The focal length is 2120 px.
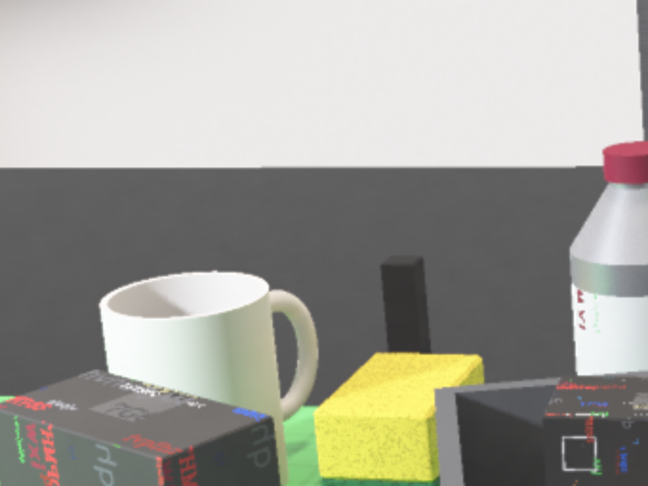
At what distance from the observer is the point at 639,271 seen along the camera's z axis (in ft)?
3.083

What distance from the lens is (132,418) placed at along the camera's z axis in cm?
81.5

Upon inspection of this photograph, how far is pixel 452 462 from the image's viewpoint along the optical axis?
0.804 metres

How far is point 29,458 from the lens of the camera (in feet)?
2.733
